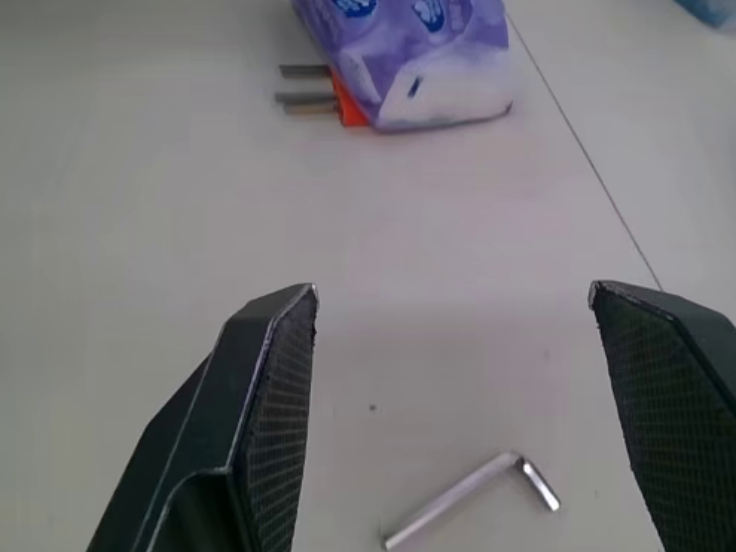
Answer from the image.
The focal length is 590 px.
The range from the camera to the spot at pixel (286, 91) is 32 centimeters.
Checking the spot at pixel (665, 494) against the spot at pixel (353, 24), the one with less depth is the spot at pixel (665, 494).
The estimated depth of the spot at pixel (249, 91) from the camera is 31 centimeters.
